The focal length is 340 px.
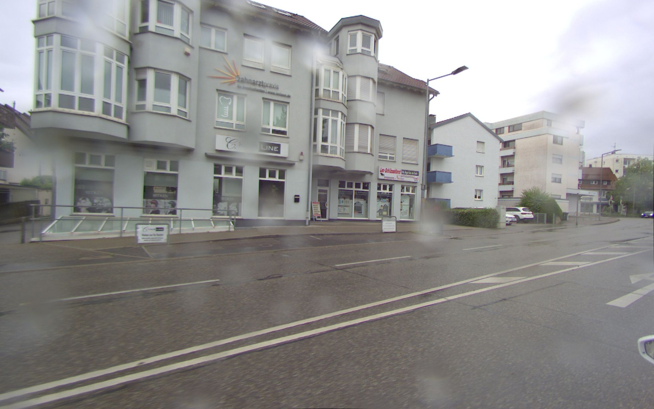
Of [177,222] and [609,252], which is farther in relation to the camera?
[177,222]

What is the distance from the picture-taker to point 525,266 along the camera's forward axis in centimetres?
849

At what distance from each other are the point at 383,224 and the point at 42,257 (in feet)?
43.6

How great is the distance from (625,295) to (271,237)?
991 cm

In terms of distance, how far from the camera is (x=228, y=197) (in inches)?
630

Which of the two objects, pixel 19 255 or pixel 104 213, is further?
pixel 104 213

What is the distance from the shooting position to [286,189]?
669 inches

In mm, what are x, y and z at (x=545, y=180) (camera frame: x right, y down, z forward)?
(31828, -3826, 49520)

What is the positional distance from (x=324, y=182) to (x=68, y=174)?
16321 millimetres

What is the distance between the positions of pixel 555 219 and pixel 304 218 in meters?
30.9

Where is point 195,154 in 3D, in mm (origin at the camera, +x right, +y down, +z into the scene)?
(-6014, -2247, 15078)

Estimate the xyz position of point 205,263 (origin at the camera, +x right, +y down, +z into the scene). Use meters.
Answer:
(-5.67, 2.50, 15.28)

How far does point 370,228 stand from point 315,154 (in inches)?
201

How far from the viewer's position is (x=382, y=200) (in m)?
23.7

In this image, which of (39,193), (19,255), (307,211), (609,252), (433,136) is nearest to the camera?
(19,255)

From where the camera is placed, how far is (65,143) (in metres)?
13.0

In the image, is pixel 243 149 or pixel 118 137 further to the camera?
pixel 243 149

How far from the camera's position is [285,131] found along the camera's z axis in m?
17.0

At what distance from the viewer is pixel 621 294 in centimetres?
582

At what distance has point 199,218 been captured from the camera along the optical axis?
15.3 meters

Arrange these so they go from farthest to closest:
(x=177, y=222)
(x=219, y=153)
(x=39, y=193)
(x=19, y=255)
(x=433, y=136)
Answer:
(x=433, y=136), (x=39, y=193), (x=219, y=153), (x=177, y=222), (x=19, y=255)

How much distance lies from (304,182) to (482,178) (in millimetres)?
28442

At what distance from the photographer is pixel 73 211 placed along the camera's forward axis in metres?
13.2
